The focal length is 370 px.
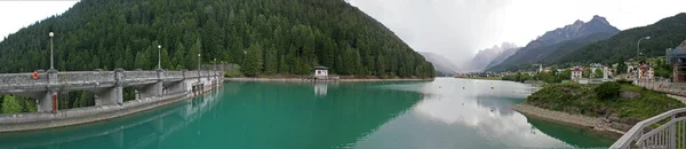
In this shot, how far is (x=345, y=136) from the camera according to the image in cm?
2441

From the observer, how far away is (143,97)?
116 ft

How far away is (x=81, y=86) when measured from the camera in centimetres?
2450

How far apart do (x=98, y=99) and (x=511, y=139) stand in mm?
30571

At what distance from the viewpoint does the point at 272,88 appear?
2776 inches

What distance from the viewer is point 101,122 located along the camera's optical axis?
999 inches

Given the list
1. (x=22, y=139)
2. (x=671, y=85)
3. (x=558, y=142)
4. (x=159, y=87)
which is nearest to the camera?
(x=22, y=139)

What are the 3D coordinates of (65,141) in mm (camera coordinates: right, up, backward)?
(-14826, -3577, -19766)

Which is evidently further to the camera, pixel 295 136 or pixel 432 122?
pixel 432 122

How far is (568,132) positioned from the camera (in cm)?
2795

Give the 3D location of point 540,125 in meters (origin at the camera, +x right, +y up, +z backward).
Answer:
(16.73, -4.32, -31.36)

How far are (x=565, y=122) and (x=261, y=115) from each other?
26.7 m

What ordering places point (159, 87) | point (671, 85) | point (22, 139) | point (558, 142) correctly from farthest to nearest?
point (159, 87) → point (671, 85) → point (558, 142) → point (22, 139)

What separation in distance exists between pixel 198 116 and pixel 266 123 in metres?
7.50

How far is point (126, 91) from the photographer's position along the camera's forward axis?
5416cm

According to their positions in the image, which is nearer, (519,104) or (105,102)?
(105,102)

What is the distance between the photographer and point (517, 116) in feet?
120

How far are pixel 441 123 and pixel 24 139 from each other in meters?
27.9

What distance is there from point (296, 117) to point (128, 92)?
34.0 metres

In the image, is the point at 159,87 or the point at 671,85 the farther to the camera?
the point at 159,87

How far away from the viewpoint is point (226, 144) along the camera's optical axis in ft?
69.1

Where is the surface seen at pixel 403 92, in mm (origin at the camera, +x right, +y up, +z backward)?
(11093, -3275, -68312)

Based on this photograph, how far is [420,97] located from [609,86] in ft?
90.2
